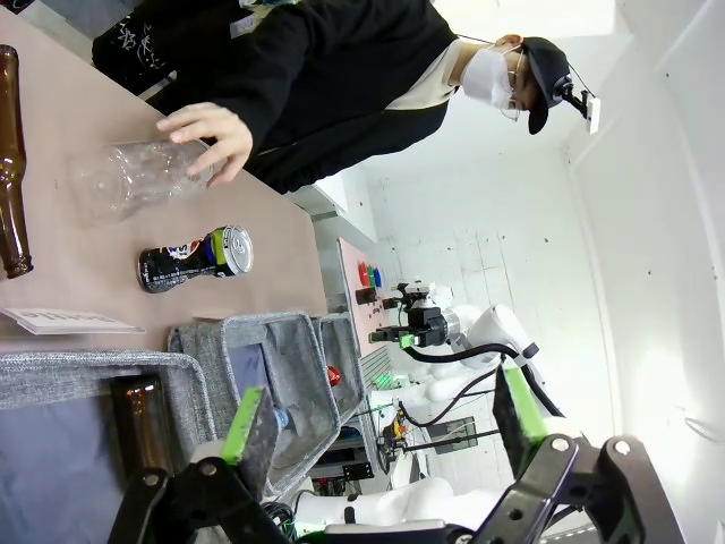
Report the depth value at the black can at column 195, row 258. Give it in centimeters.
roughly 42.5 centimeters
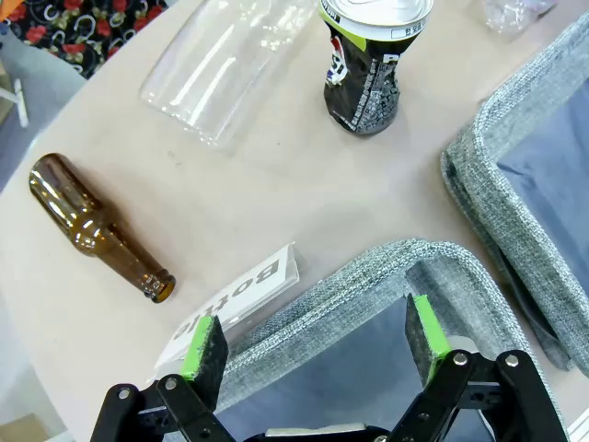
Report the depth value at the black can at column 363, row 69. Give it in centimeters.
roughly 16.8 centimeters
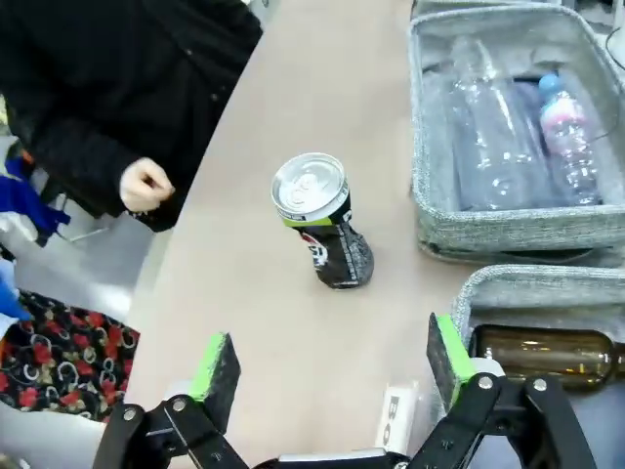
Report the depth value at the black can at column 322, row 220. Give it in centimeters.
roughly 23.9 centimeters
